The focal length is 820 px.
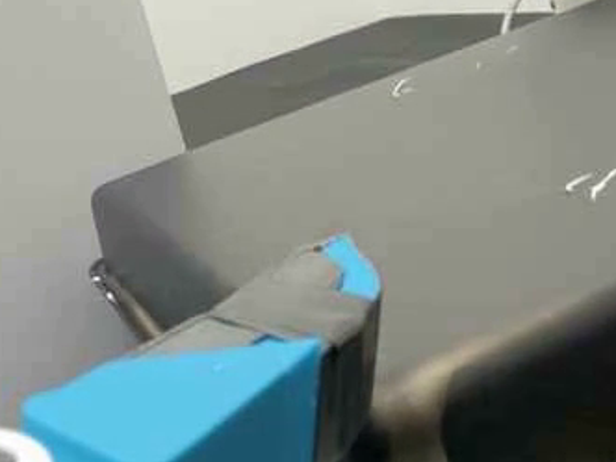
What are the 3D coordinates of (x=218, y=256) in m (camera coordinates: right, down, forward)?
(-0.033, 0.010, 0.306)

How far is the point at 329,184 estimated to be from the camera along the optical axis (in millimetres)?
344

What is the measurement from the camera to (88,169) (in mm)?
440

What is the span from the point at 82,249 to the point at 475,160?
224mm

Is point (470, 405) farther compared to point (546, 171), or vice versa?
point (546, 171)

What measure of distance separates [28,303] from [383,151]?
0.682 ft

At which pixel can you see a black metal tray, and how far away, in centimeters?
(537, 223), 26.8 centimeters

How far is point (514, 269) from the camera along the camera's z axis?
0.244 meters

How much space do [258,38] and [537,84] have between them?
894 millimetres

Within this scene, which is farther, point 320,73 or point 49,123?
point 320,73

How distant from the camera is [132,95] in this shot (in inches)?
17.65

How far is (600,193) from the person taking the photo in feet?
0.910

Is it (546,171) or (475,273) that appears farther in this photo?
(546,171)

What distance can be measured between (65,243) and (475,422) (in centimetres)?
29.2

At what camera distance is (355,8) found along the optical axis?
4.333ft

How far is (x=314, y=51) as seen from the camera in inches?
47.62

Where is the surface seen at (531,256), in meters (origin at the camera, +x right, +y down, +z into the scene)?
(0.064, 0.007, 0.249)

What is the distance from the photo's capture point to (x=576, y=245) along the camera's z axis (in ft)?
0.821
